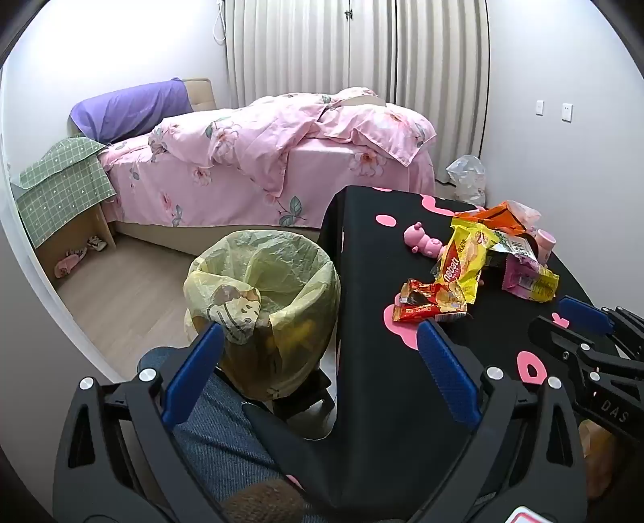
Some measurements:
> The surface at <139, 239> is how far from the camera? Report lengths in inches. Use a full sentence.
The surface at <139, 239> has a depth from the camera of 50.1 in.
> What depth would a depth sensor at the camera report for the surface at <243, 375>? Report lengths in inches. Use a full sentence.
The depth of the surface at <243, 375> is 11.5 in.
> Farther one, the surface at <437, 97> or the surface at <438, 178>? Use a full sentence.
Between the surface at <437, 97> and the surface at <438, 178>, the one lying at greater depth is the surface at <438, 178>.
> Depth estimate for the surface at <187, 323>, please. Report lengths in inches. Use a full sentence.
The depth of the surface at <187, 323> is 12.3 in.
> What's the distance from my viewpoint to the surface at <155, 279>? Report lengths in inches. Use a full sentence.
Measured from the camera, the surface at <155, 279> is 41.2 in away.
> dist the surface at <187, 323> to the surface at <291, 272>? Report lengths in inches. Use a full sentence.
From the surface at <187, 323> to the surface at <291, 272> it is 7.3 in.
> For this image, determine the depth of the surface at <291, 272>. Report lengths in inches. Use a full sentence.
Relative to the camera, the surface at <291, 272> sits at a depth of 15.9 in.
